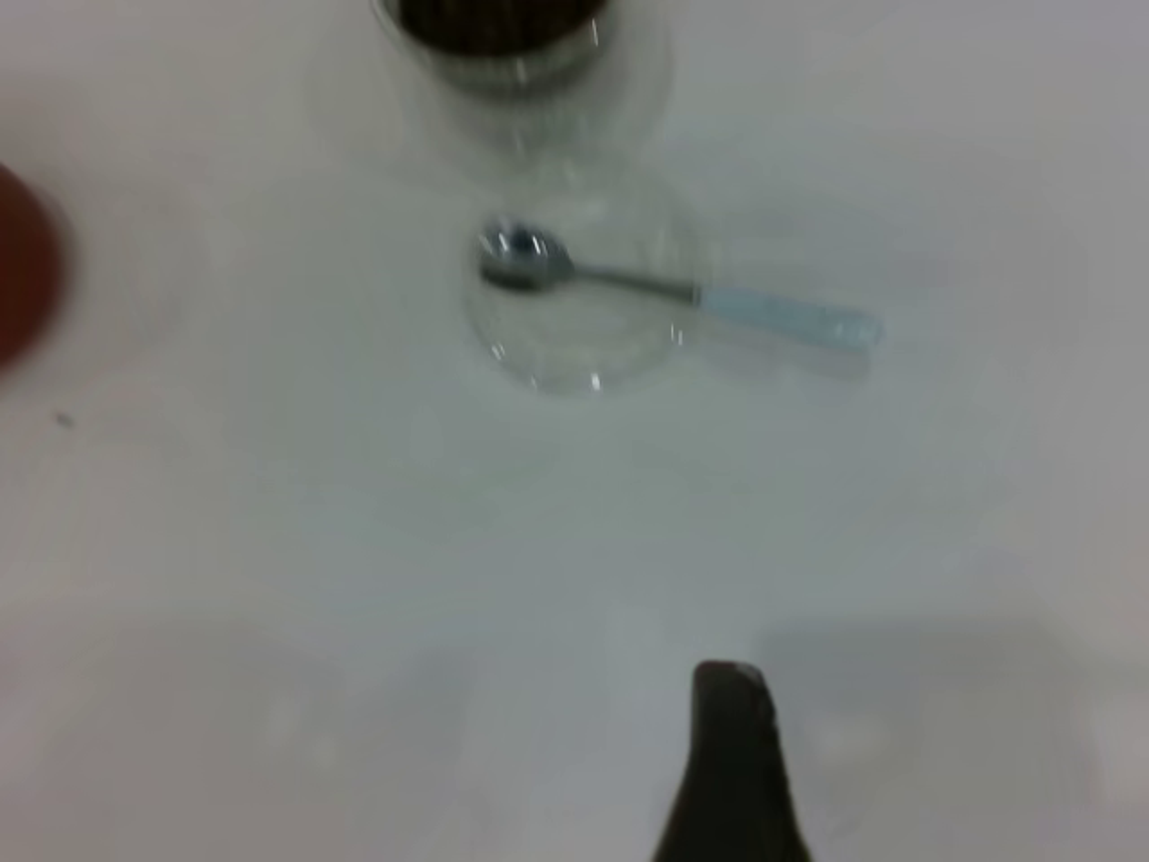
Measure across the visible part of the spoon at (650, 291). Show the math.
True size ≈ 14.7 cm
Opposite edges: (479, 246), (868, 349)
Size in the image = √((868 − 479)² + (349 − 246)²) = 402 px
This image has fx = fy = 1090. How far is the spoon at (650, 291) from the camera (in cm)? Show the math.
Depth = focal length × true size / size in the image = 1090 × 14.7 / 402 = 39.9 cm
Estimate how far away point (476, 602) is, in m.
0.379
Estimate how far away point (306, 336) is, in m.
0.411
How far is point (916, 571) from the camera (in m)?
0.364
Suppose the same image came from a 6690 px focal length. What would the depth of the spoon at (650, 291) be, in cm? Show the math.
Depth = focal length × true size / size in the image = 6690 × 14.7 / 402 = 244.6 cm
